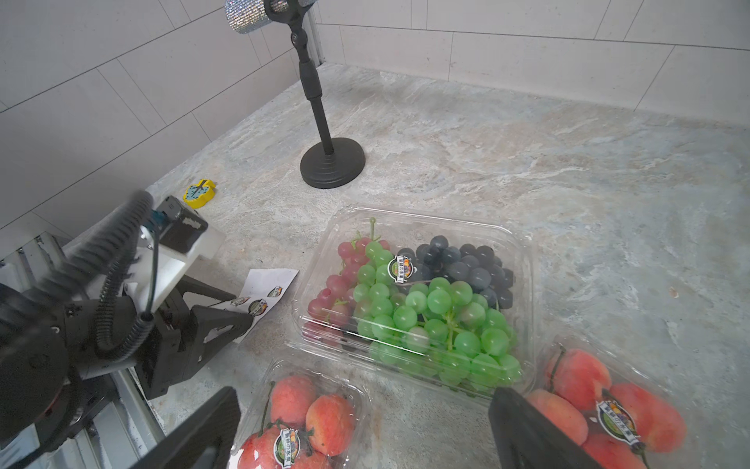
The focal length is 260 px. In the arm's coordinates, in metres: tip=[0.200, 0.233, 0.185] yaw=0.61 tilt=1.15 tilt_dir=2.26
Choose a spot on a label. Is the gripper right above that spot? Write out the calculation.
Label: pixel (287, 442)
Where the gripper would land: (399, 445)
Gap right in the image ≈ -0.086 m
Gap up in the image ≈ -0.001 m
Image right, in the arm's axes = (cos(yaw), sin(yaw)) = (cos(0.61), sin(0.61)) = (0.820, 0.573)
Image up, in the arm's axes = (-sin(yaw), cos(yaw)) = (-0.573, 0.820)
Move = gap right · image right + gap up · image up = -0.086 · (0.820, 0.573) + (-0.001) · (-0.573, 0.820) = (-0.070, -0.050) m
Goal = tip + move = (0.200, 0.233) + (-0.070, -0.050) = (0.130, 0.183) m
Distance to move = √((-0.070)² + (-0.050)²) = 0.086 m
Lined up (within 0.02 m)? 0.086 ≥ 0.02, so no
